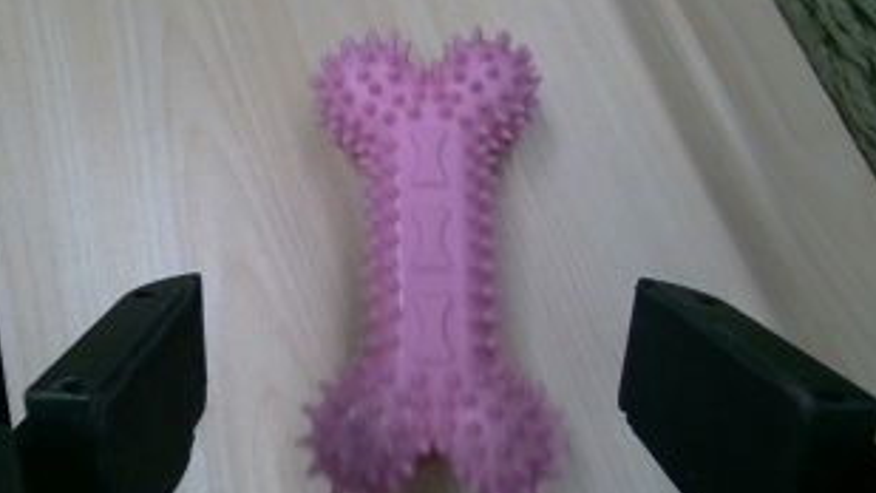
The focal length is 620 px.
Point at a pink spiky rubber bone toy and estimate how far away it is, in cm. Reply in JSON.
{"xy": [426, 398], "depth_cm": 13.2}
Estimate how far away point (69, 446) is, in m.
0.07
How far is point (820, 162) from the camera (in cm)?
16.8
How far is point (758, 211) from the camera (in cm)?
16.6
